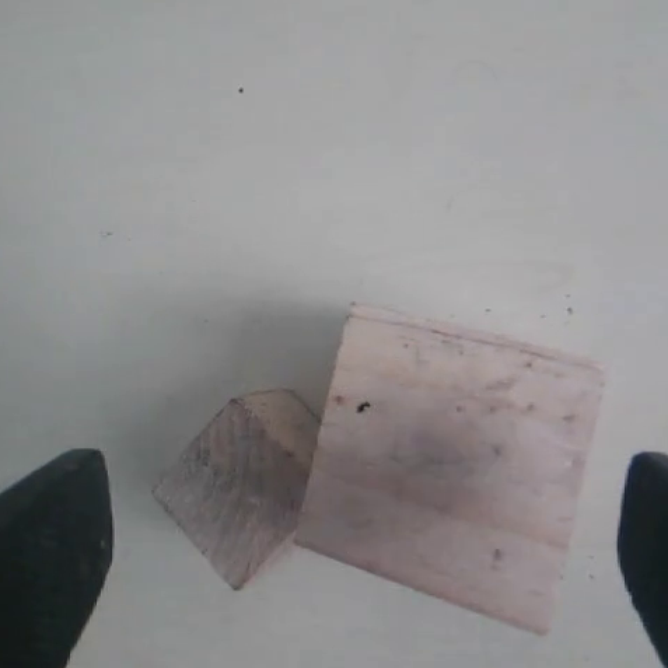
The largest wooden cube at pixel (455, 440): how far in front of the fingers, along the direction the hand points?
Around 0.034 m
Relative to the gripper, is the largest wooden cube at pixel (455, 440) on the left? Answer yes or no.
No
